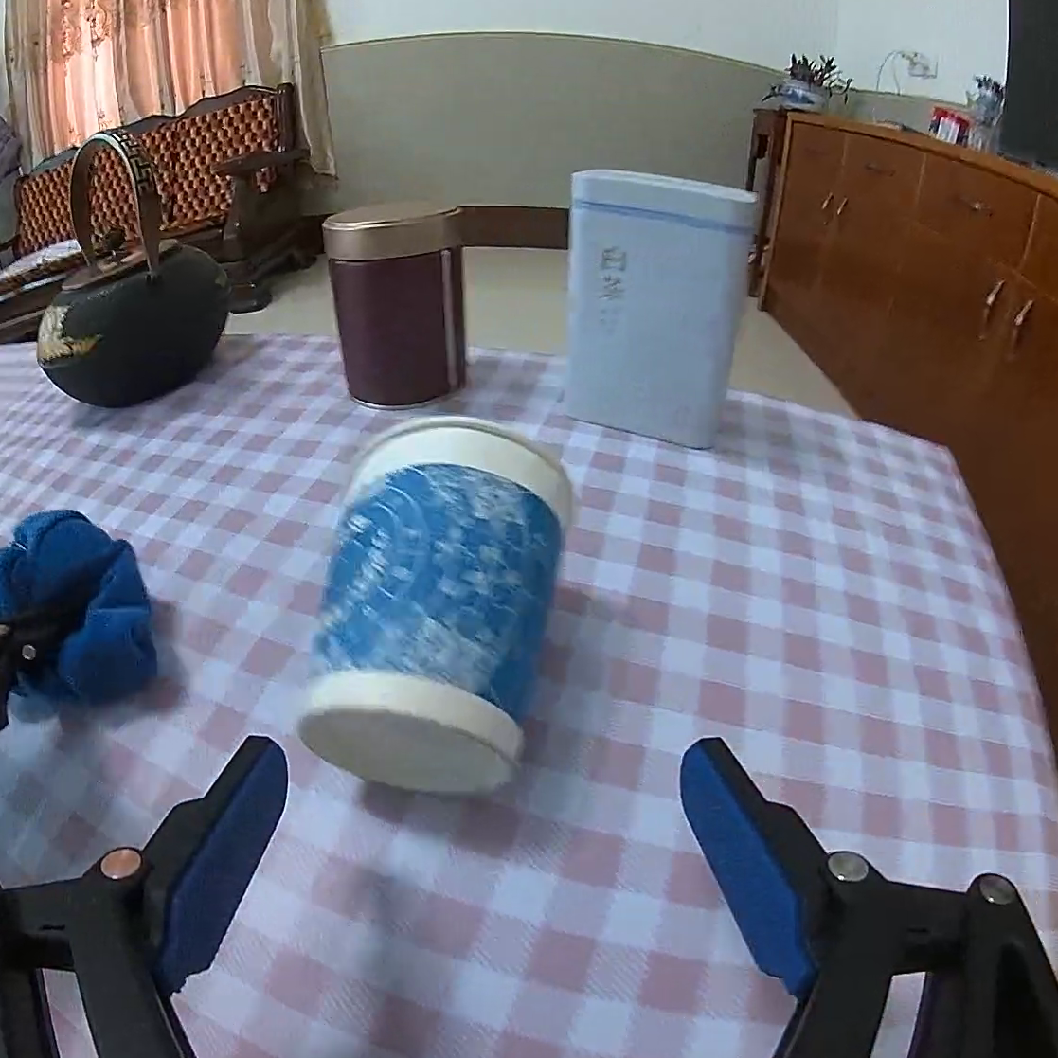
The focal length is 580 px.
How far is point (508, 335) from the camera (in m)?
1.505
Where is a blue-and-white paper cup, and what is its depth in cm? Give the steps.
Location: (457, 512)
Opposite edges: (399, 786), (475, 420)
Apparent size = √((475 - 399)² + (786 - 420)²) = 374 px
Actual size ≈ 9.6 cm
Distance from the camera = focal length × actual size / apparent size = 580 × 9.6 / 374 = 14.9 cm
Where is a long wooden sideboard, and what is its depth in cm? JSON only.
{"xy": [893, 243], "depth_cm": 91.3}
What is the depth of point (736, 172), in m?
1.750
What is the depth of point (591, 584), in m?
0.205
